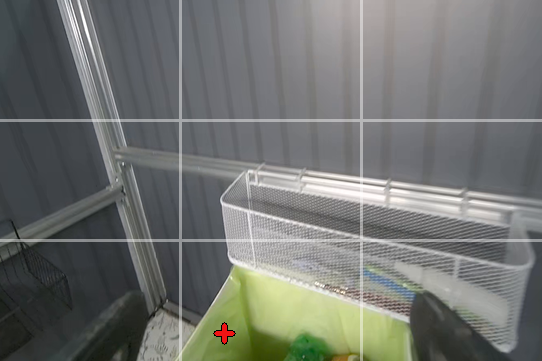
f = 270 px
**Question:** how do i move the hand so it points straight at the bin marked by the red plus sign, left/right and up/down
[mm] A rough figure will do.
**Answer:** Go 85 mm left and 362 mm down.

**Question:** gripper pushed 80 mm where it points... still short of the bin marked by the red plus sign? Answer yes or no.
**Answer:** Yes

